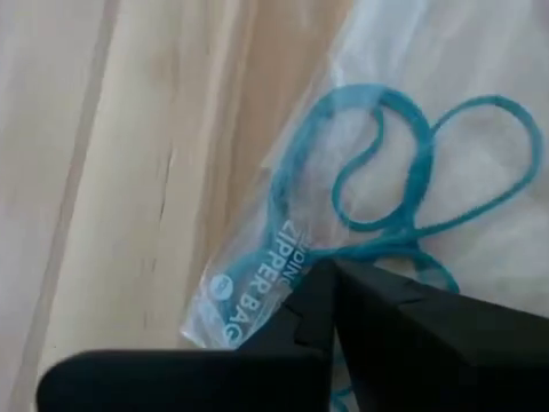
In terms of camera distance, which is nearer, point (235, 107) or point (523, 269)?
point (523, 269)

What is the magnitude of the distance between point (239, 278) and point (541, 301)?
82 millimetres

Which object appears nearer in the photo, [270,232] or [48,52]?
[270,232]

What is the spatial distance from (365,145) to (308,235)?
3.2 centimetres

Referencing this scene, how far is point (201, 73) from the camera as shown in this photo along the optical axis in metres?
0.130

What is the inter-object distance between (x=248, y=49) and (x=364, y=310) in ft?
0.312

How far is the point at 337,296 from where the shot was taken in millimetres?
87

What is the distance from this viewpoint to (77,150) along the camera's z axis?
0.138 meters

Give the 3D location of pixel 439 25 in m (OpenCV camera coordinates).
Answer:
(0.051, -0.055, 0.110)

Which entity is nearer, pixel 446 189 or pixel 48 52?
pixel 446 189

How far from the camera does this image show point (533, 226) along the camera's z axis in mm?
94

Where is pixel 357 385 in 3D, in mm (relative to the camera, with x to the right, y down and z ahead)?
(19, 40, 82)

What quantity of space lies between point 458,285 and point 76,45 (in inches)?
6.27

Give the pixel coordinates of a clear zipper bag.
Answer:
(272, 269)

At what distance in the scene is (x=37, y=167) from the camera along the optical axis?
141 mm

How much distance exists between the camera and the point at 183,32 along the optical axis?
0.443ft

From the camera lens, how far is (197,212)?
12.2cm

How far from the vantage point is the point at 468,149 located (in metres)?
0.102
